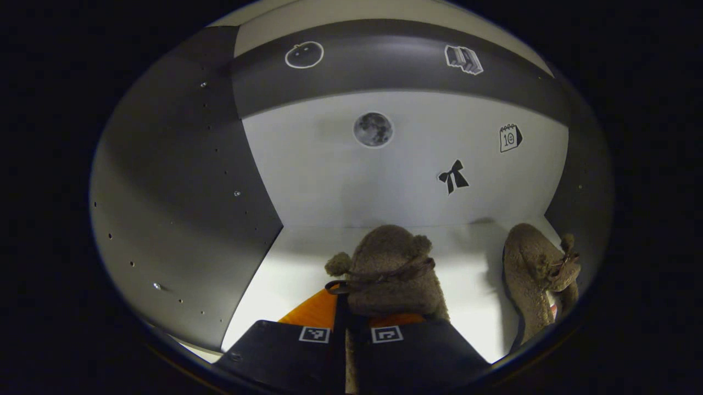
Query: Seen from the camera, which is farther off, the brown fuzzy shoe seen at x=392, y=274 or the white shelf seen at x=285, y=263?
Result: the white shelf
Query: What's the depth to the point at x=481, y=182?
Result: 17.5 centimeters
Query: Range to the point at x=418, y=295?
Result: 9.3 centimeters
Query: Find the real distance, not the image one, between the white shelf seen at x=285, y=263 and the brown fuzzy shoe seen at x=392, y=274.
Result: 15.3 centimeters
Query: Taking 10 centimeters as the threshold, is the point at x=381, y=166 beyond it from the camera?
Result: yes
